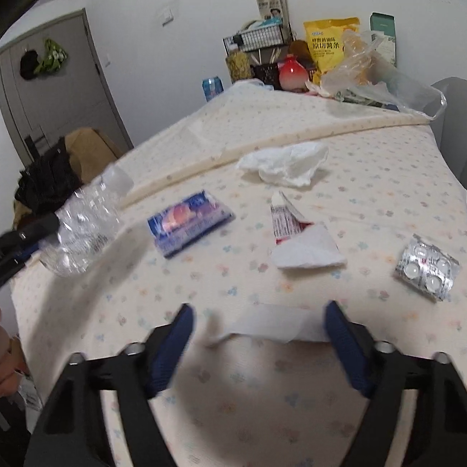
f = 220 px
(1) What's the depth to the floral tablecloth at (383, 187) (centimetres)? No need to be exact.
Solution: 20 cm.
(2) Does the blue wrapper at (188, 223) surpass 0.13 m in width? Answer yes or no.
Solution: No.
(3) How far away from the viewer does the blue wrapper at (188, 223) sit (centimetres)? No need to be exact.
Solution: 18 cm.
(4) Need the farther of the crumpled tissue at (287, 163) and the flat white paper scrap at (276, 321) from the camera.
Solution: The crumpled tissue.
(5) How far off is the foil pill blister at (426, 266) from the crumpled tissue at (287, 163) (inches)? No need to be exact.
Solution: 6 in.
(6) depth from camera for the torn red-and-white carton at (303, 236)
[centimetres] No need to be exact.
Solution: 14 cm.
